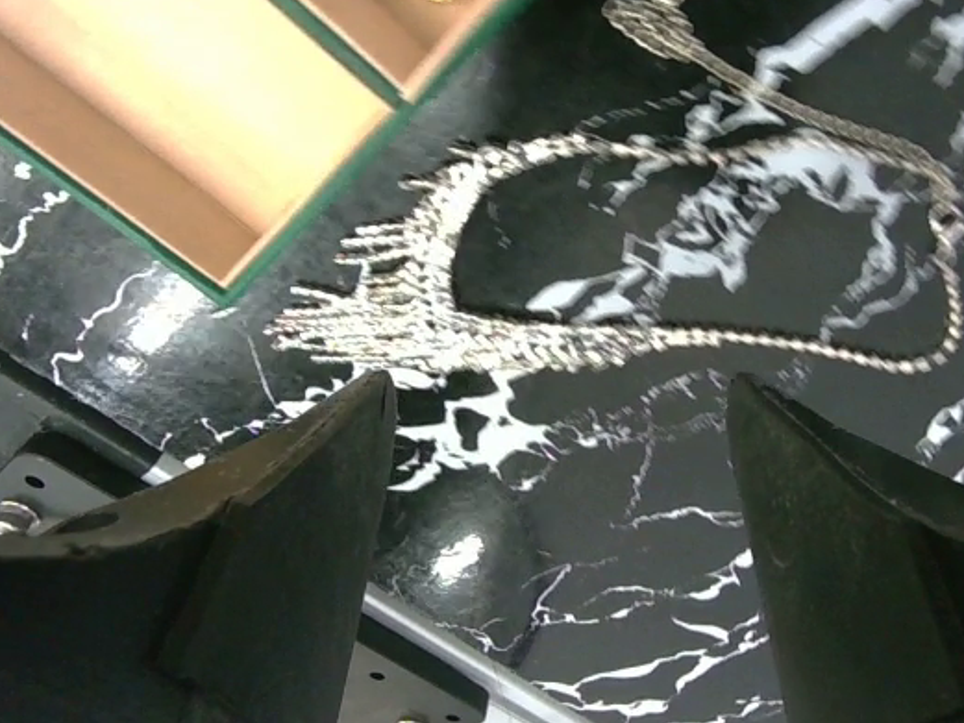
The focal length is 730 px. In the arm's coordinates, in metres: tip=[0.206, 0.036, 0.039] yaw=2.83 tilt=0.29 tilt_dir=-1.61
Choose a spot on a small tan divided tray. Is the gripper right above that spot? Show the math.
Small tan divided tray: at (124, 52)
Going straight down, the gripper lands at: (570, 290)
Offset right in the picture ≈ -0.091 m
Offset up in the picture ≈ 0.059 m
Picture right, in the arm's axes = (cos(yaw), sin(yaw)) = (cos(2.83), sin(2.83)) = (-0.952, 0.307)
Picture up, in the arm's axes = (-sin(yaw), cos(yaw)) = (-0.307, -0.952)
Move = offset right · picture right + offset up · picture up = -0.091 · (-0.952, 0.307) + 0.059 · (-0.307, -0.952) = (0.069, -0.084) m
Goal = tip + move = (0.206, 0.036) + (0.069, -0.084) = (0.275, -0.048) m
Distance to move = √(0.069² + (-0.084)²) = 0.109 m
Lined up (within 0.02 m)? 0.109 ≥ 0.02, so no
